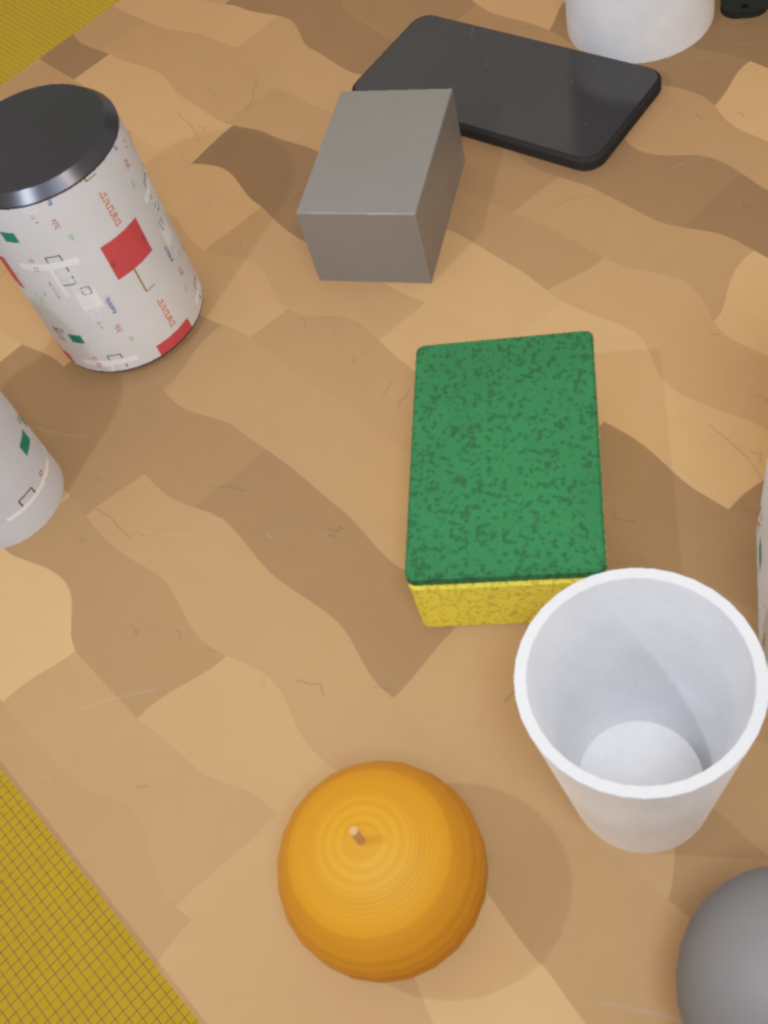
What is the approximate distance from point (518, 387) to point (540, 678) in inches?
5.44

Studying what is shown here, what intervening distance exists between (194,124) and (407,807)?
43.4cm

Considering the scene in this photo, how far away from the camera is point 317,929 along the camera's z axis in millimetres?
315

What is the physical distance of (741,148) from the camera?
51.5 centimetres

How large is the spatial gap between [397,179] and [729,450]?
188 mm

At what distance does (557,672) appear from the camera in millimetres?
329

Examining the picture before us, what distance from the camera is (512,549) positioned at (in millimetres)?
380

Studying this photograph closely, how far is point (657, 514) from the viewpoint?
0.42 metres

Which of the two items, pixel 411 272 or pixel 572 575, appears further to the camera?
pixel 411 272

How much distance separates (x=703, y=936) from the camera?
290 mm

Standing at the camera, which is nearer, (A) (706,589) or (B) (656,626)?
(A) (706,589)

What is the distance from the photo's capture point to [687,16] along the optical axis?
1.792 ft

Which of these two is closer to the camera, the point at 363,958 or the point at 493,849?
the point at 363,958

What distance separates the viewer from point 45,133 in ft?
1.46

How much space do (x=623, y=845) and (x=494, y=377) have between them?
0.18 m

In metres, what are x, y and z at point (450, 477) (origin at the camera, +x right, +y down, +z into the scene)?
(0.024, -0.013, 0.401)

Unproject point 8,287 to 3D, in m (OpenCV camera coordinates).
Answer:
(-0.195, -0.117, 0.569)
